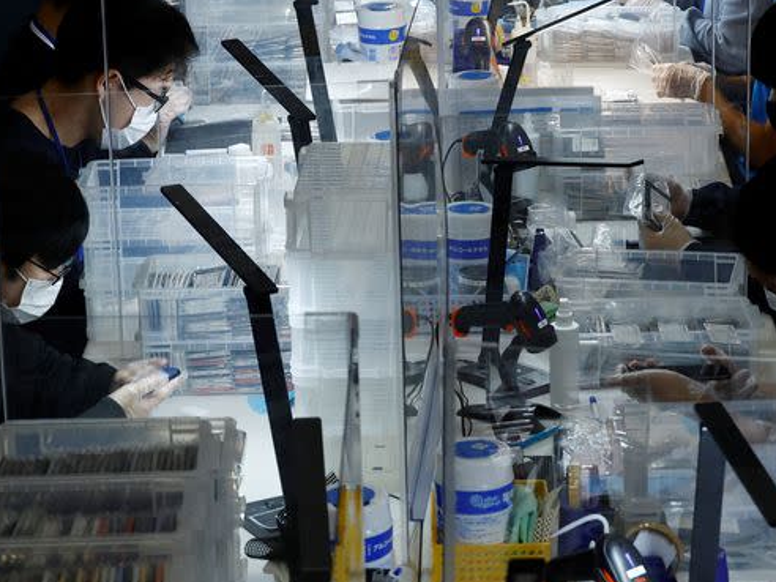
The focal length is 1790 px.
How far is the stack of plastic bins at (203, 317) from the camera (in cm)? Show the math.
Edges: (138, 325), (290, 325)
Actual size ≈ 25.9 cm
Apparent size = 290 - 138 = 152 px
Distance from the camera = focal length * actual size / apparent size = 1790 * 25.9 / 152 = 305.0 cm
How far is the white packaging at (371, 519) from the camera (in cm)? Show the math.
Edges: (366, 484), (366, 568)
Actual size ≈ 11.3 cm
Apparent size = 568 - 484 = 84 px
Distance from the camera = focal length * actual size / apparent size = 1790 * 11.3 / 84 = 240.8 cm
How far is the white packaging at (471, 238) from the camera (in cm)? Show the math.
Edges: (468, 200), (468, 264)
Actual size ≈ 12.2 cm
Apparent size = 264 - 200 = 64 px
Distance from the camera = focal length * actual size / apparent size = 1790 * 12.2 / 64 = 341.2 cm
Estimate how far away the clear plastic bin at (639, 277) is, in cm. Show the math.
Edges: (557, 275), (745, 280)
Actual size ≈ 33.0 cm
Apparent size = sqrt((745 - 557)^2 + (280 - 275)^2) = 188 px
Distance from the camera = focal length * actual size / apparent size = 1790 * 33.0 / 188 = 314.2 cm
